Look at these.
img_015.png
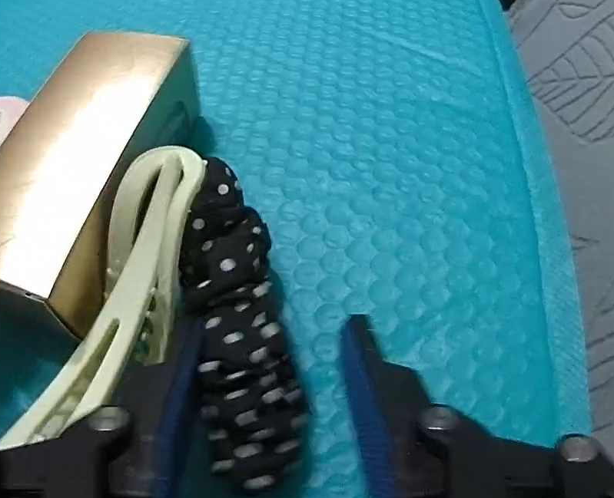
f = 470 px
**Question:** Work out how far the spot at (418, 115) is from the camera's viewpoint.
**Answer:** 16.9 cm.

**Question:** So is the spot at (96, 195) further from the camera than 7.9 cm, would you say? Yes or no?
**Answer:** yes

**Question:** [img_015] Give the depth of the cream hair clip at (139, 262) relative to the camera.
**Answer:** Roughly 11.2 cm.

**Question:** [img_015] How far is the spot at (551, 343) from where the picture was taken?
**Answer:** 12.3 cm, roughly.

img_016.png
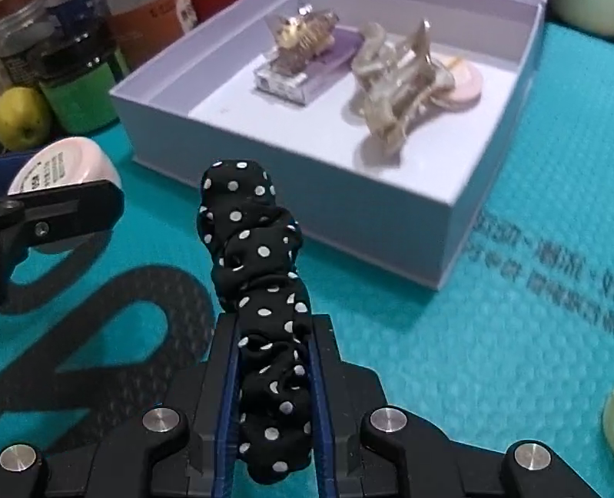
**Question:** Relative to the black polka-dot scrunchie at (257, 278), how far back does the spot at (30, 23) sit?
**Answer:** Something like 19.3 cm.

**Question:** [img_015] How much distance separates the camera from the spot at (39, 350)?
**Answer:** Roughly 12.7 cm.

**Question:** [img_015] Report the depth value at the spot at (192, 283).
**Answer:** 11.8 cm.

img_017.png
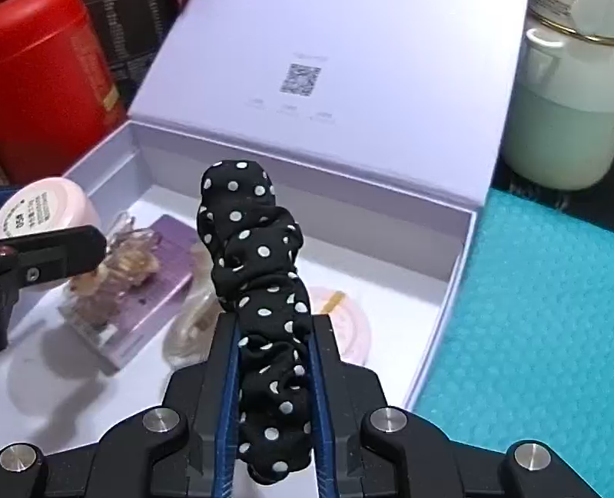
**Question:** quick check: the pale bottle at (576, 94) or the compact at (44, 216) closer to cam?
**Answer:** The compact, it seems.

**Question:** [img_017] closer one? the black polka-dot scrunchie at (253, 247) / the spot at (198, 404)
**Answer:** The spot at (198, 404) is closer.

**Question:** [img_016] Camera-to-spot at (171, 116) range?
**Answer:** Around 24.4 cm.

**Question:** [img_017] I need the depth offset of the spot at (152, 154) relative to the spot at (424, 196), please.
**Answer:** The spot at (152, 154) is 7.7 cm farther back.

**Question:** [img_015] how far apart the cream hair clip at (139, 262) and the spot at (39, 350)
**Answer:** The distance is about 5.1 cm.

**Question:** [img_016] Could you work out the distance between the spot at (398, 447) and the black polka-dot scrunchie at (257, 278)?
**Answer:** 6.1 cm or so.

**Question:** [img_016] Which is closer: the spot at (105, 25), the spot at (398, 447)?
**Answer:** The spot at (398, 447), it seems.

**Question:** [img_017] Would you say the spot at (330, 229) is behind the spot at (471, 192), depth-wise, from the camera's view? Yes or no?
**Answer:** yes

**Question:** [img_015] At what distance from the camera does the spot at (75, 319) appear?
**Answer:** Looks like 11.1 cm.

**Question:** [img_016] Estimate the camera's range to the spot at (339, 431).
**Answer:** 8.0 cm or so.

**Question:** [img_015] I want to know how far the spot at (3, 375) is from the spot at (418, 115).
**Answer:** Roughly 17.0 cm in a straight line.

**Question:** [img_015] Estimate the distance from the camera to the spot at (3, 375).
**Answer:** Its depth is about 12.2 cm.

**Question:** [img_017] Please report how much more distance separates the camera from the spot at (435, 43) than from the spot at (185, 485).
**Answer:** I'd say 15.8 cm.

